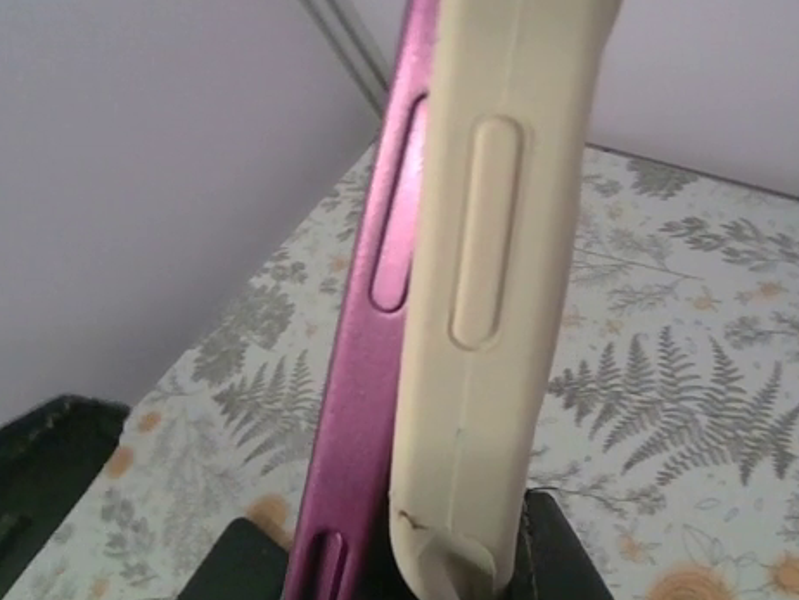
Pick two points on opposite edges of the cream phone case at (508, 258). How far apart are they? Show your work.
Actual span ≈ 1.1 cm
Endpoints: (417, 240), (567, 271)
Apparent span = √((567 − 417)² + (271 − 240)²) = 153 px
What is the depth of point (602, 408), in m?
0.46
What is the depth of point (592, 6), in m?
0.05
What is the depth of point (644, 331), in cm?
48.0
